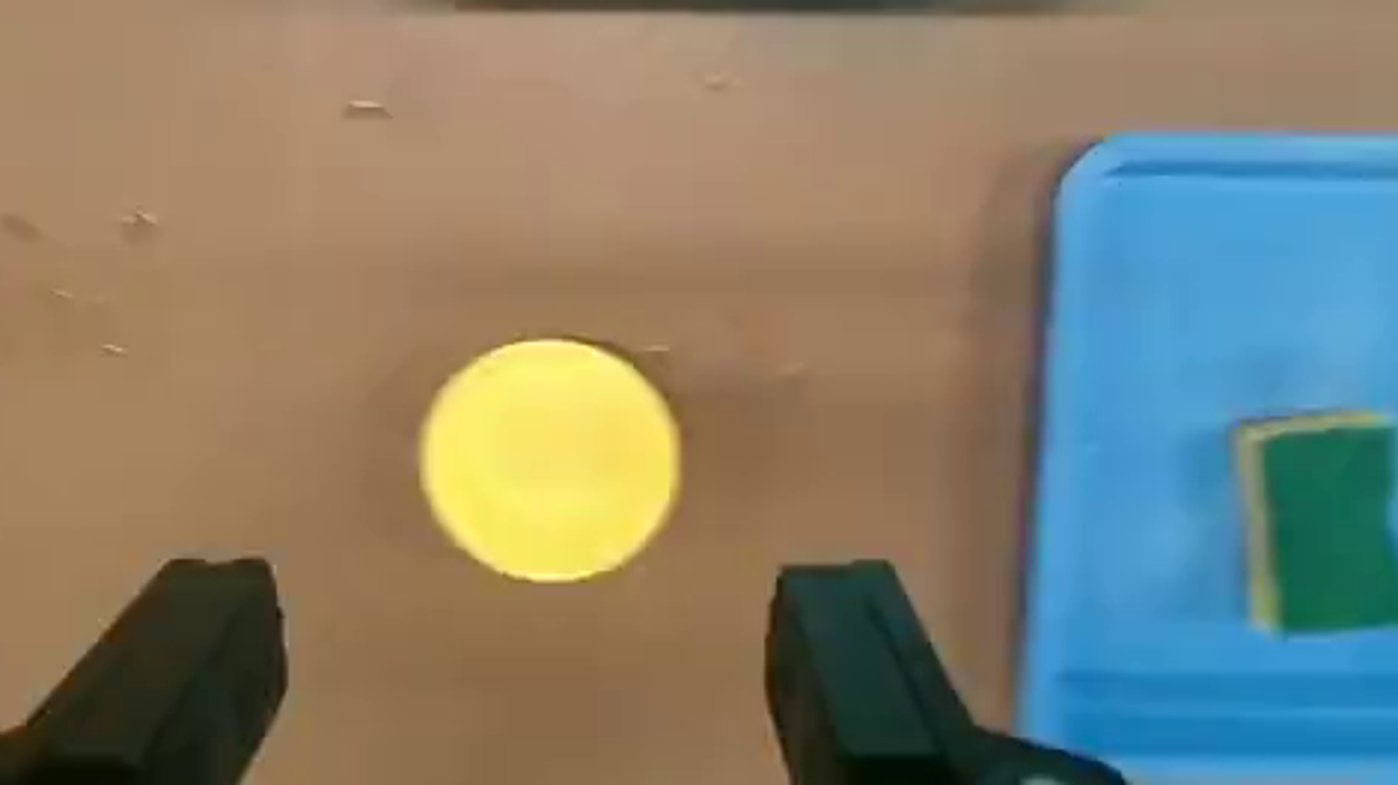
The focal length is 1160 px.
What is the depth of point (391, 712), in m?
0.614
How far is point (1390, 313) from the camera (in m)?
0.576
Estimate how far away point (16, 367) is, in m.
0.590
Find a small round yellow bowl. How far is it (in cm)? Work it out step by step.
Position in the image: (548, 444)
Opposite edges: (423, 460), (679, 460)
Span in pixels = 679 − 423 = 256 px
Physical span ≈ 12.2 cm
Depth = focal length × physical span ÷ span in pixels = 1160 × 12.2 ÷ 256 = 55.3 cm
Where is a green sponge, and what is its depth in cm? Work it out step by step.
Position in the image: (1328, 572)
Opposite edges: (1315, 418), (1335, 631)
Span in pixels = √((1335 − 1315)² + (631 − 418)²) = 214 px
Physical span ≈ 10.6 cm
Depth = focal length × physical span ÷ span in pixels = 1160 × 10.6 ÷ 214 = 57.5 cm
